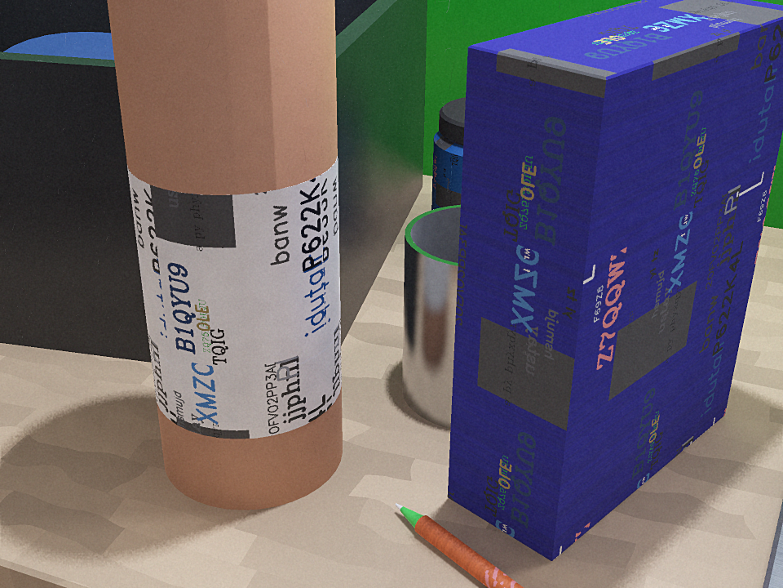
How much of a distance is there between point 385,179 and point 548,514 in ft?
0.987

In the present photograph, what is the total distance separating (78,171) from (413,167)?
298 mm

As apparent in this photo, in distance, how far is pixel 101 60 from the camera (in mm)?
495

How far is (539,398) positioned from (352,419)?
14.6 centimetres

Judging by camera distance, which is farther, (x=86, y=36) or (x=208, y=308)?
(x=86, y=36)

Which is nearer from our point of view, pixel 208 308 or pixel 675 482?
pixel 208 308

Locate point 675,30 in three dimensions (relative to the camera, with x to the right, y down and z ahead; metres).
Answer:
(0.111, -0.103, 0.385)

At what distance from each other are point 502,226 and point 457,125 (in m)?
0.260

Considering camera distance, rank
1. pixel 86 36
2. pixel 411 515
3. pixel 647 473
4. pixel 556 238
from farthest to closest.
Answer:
1. pixel 86 36
2. pixel 647 473
3. pixel 411 515
4. pixel 556 238

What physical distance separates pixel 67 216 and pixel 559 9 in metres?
0.575

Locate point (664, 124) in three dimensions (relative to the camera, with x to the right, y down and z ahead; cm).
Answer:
(10.1, -6.2, 36.4)

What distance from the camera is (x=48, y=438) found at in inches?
19.65

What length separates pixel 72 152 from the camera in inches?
20.10

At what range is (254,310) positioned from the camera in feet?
1.327

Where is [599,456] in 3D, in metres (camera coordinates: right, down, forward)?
(0.089, 0.069, 0.423)

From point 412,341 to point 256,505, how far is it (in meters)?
0.116

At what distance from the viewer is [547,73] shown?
0.341m

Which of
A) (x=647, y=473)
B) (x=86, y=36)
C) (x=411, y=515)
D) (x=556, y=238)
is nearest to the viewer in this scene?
(x=556, y=238)

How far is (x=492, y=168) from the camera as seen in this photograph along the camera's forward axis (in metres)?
0.373

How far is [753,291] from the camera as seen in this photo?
646 mm

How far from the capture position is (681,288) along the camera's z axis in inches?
16.74

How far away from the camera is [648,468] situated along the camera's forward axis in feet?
1.536
